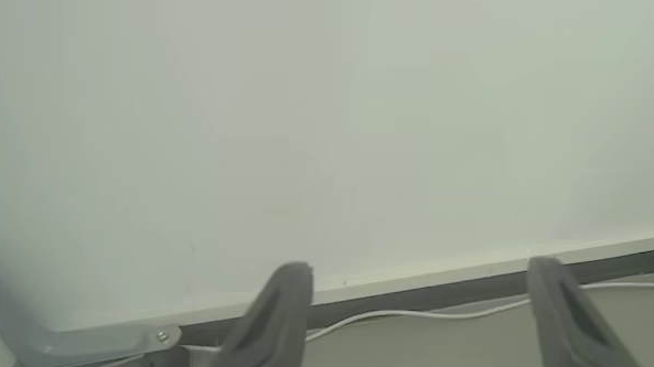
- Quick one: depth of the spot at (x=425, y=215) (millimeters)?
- 679mm.
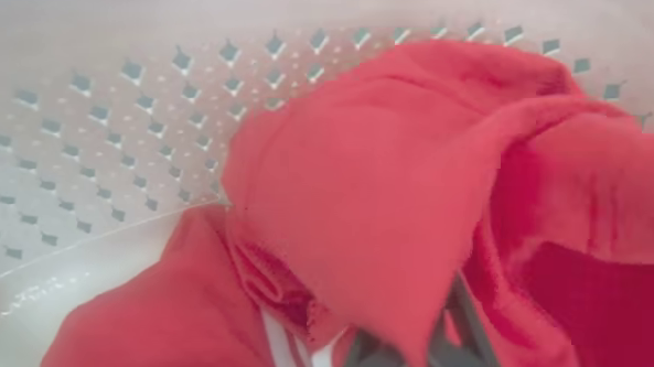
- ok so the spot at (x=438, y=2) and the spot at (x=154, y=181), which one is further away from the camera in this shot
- The spot at (x=154, y=181).
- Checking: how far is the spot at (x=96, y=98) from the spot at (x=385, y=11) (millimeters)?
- 74mm.
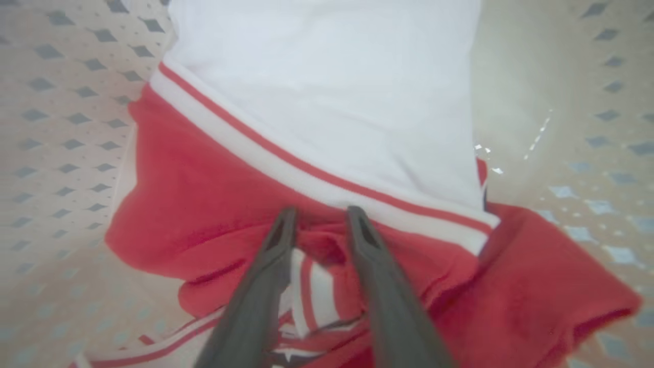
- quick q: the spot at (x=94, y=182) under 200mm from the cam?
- Yes.
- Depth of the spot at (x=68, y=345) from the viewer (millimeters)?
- 118mm.
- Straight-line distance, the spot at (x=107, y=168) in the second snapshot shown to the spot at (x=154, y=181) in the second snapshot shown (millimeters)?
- 20mm.
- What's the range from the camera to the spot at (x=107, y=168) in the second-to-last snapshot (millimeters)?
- 173mm.
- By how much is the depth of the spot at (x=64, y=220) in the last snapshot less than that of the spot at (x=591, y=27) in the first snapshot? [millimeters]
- 418mm.
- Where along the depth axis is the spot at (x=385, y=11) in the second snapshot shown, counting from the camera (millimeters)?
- 141mm.
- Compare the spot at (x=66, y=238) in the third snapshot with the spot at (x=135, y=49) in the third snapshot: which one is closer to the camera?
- The spot at (x=135, y=49) in the third snapshot.
